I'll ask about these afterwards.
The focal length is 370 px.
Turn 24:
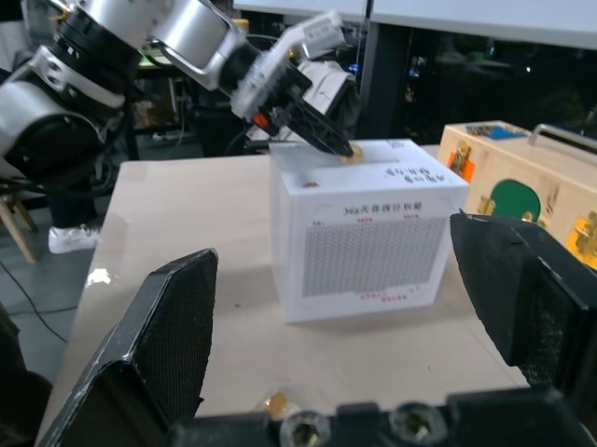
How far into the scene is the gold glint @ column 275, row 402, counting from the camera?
12 inches
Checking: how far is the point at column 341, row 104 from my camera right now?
51 inches
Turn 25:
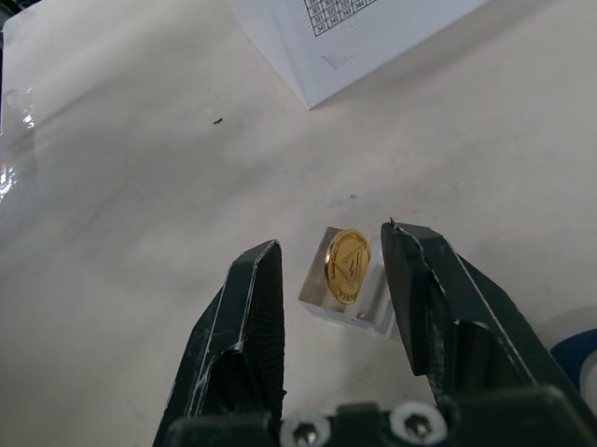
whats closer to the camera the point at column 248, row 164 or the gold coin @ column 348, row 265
the gold coin @ column 348, row 265
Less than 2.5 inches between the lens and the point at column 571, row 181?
no
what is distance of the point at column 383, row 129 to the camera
7 inches
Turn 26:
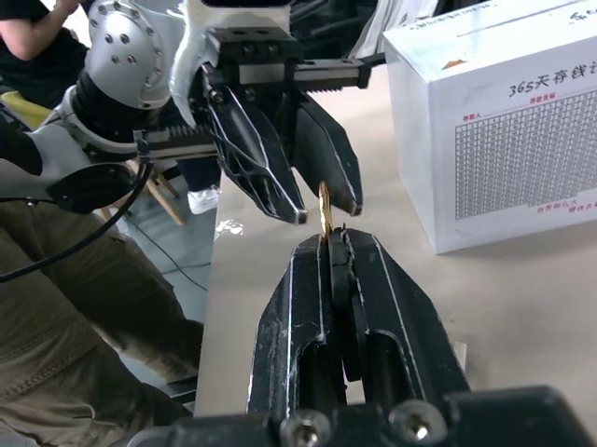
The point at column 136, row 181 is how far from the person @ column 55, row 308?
13 inches
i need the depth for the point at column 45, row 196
11 inches
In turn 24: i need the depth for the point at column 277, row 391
12 inches
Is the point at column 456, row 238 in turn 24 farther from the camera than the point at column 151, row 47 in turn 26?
no
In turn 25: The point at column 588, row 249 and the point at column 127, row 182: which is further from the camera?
the point at column 127, row 182
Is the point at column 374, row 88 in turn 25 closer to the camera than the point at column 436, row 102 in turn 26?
yes
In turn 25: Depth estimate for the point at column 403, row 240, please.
3 inches
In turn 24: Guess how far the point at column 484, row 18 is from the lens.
34 inches
